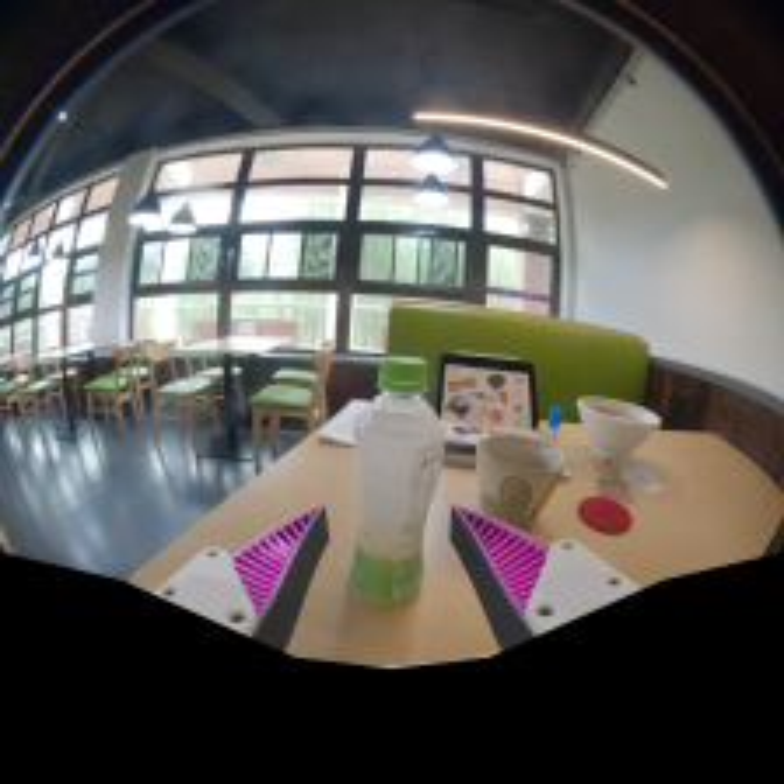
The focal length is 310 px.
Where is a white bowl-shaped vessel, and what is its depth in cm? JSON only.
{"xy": [617, 428], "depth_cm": 42.4}
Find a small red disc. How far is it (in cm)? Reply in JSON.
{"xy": [600, 512], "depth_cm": 31.7}
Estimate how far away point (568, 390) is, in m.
1.208
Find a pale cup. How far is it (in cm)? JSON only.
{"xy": [516, 474], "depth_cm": 28.0}
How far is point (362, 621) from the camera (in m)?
0.185
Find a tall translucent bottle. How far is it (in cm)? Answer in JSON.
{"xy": [397, 442], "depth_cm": 18.4}
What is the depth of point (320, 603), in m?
0.198
